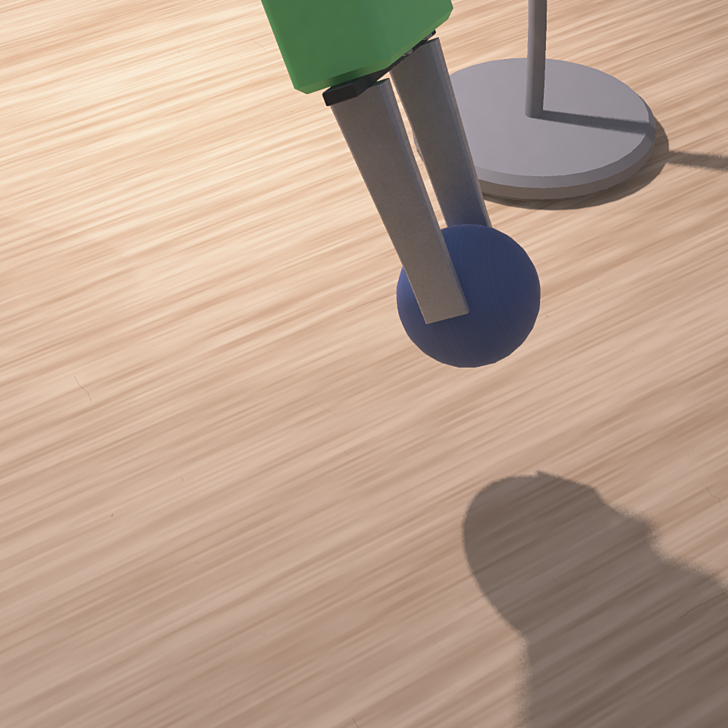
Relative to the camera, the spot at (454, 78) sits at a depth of 0.988 metres.
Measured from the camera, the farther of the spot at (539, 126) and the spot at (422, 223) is the spot at (539, 126).
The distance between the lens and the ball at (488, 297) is 0.668 metres.
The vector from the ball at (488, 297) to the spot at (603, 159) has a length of 0.276 metres.
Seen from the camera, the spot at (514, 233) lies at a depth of 0.886 metres.
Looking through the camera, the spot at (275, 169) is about 0.941 metres away.
